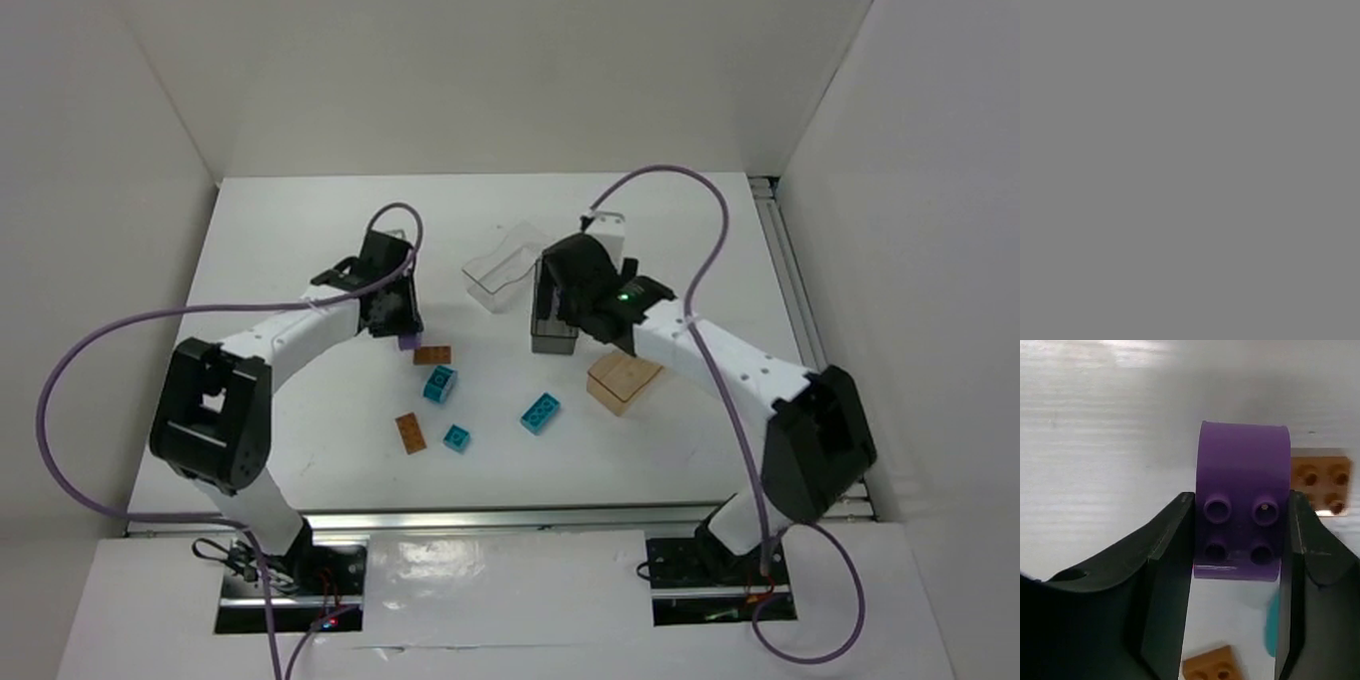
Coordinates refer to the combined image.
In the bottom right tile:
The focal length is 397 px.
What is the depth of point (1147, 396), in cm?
18.9
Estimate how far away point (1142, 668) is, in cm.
7.3
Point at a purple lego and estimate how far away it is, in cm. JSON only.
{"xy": [1242, 478], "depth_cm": 13.7}
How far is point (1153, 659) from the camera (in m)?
0.077
